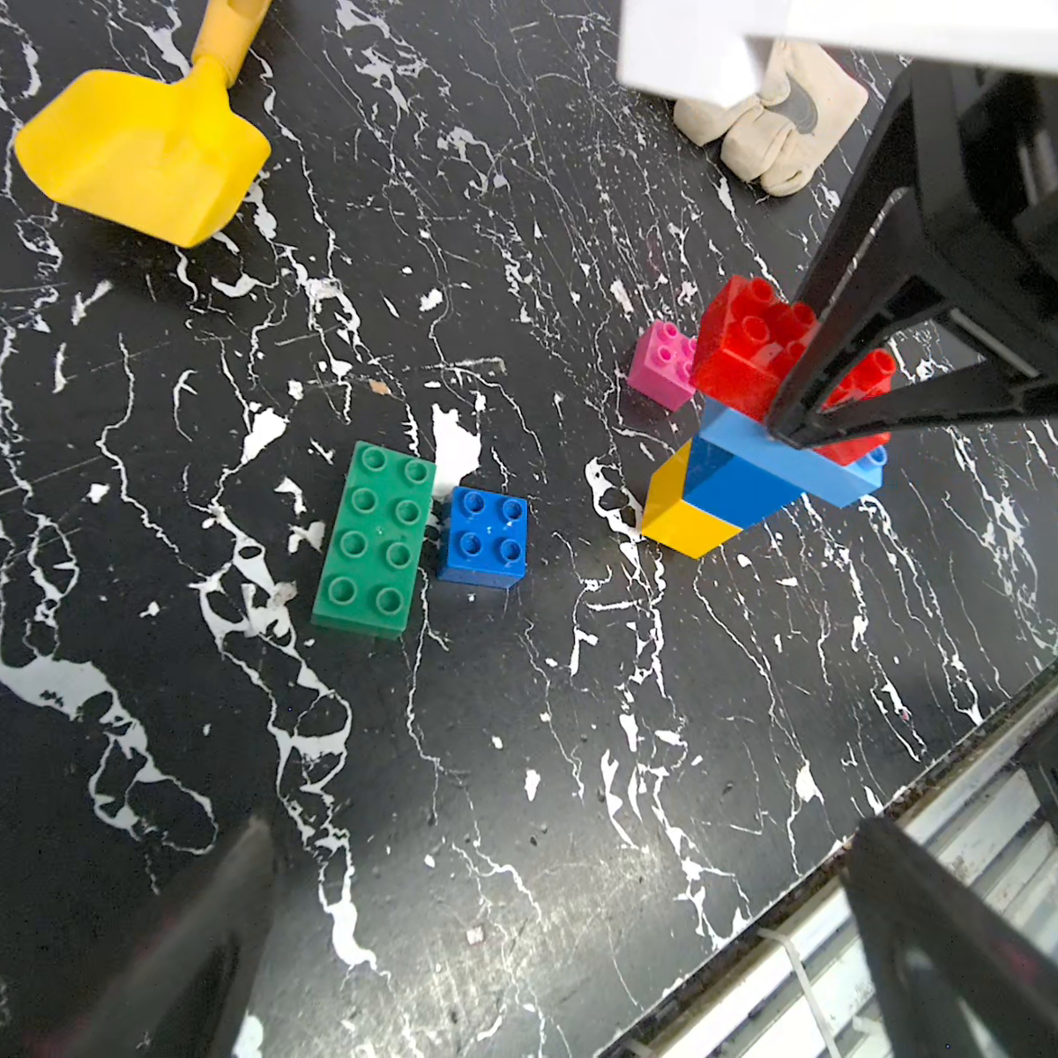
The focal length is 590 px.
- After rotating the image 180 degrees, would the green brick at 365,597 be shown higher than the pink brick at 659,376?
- Yes.
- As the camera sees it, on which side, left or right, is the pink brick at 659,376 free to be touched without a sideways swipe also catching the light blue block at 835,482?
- Left.
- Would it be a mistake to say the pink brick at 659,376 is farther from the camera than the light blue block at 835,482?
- No.
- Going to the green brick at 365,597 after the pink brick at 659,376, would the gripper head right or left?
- Left.
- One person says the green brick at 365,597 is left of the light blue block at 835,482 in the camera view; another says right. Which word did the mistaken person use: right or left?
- Right.
